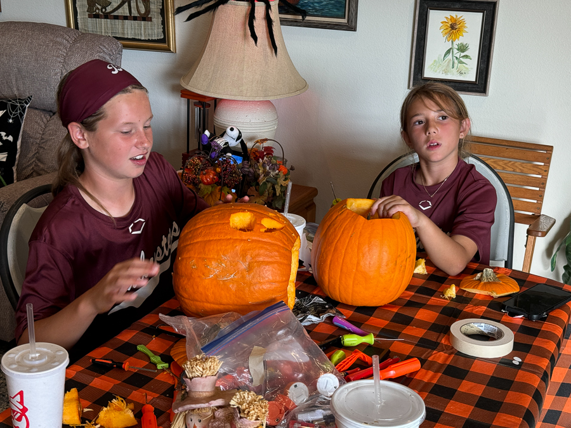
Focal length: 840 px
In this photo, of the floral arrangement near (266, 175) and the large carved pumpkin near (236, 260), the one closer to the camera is the large carved pumpkin.
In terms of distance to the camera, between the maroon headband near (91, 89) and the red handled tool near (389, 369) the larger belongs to the maroon headband.
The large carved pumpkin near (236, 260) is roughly 0.2 meters across.
